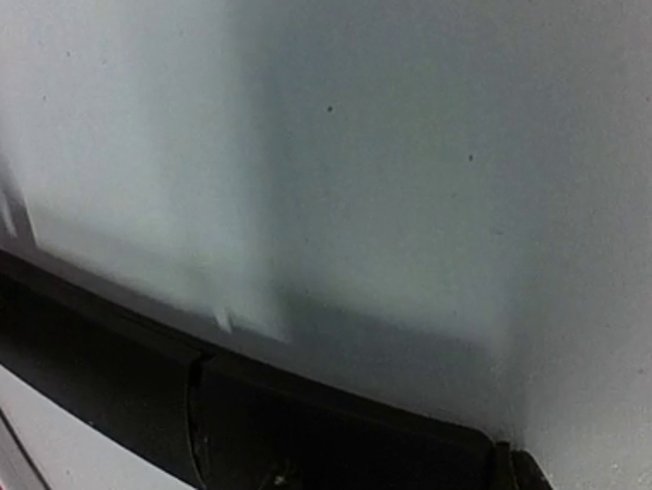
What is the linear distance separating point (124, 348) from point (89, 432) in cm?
6.7

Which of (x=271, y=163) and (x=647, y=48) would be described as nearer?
(x=647, y=48)

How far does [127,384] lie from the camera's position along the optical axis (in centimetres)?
12.5

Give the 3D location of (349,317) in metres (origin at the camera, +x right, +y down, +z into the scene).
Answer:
(0.004, 0.013, 0.103)

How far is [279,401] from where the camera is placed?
0.334 ft

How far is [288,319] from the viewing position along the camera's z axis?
110 millimetres

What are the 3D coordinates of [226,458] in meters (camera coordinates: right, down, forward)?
(-0.020, 0.043, 0.112)

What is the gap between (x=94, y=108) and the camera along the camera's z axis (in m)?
0.12

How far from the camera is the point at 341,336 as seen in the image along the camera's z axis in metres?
0.10

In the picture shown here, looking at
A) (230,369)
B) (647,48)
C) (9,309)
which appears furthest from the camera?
(9,309)

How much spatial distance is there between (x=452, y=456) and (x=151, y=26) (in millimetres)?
96

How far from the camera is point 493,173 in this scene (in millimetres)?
82

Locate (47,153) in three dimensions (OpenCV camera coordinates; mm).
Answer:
(-72, -22, 139)

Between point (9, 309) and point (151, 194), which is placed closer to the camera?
point (151, 194)

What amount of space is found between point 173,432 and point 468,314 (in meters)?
0.07

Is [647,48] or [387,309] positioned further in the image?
[387,309]

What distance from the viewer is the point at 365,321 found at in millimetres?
101

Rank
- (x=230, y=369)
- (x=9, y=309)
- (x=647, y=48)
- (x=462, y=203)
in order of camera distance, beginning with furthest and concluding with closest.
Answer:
(x=9, y=309), (x=230, y=369), (x=462, y=203), (x=647, y=48)

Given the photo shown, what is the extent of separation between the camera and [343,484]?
9.8 centimetres

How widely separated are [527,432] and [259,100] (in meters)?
0.07

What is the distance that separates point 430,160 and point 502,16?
24mm

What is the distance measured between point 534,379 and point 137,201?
0.287 feet

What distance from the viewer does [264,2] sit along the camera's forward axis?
93 mm
